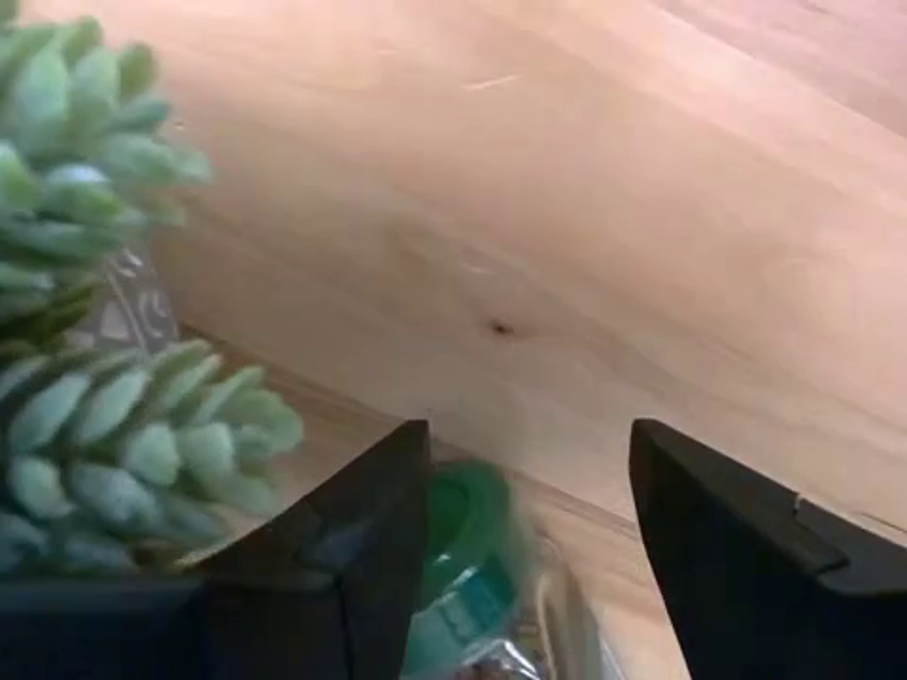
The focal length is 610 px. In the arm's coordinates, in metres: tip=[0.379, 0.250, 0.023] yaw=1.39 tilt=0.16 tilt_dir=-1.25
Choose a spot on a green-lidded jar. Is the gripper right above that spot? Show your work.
Green-lidded jar: at (463, 552)
Going straight down, the gripper lands at: (545, 378)
Error right in the picture ≈ -0.012 m
Error up in the picture ≈ -0.018 m
Picture right, in the arm's axes = (cos(yaw), sin(yaw)) = (cos(1.39), sin(1.39)) = (0.180, 0.984)
Picture up, in the arm's axes = (-sin(yaw), cos(yaw)) = (-0.984, 0.180)
Move = error right · picture right + error up · picture up = -0.012 · (0.180, 0.984) + (-0.018) · (-0.984, 0.180) = (0.016, -0.015) m
Goal = tip + move = (0.379, 0.250) + (0.016, -0.015) = (0.395, 0.235) m
Distance to move = √(0.016² + (-0.015)²) = 0.022 m
Lined up (within 0.02 m)? 0.022 ≥ 0.02, so no
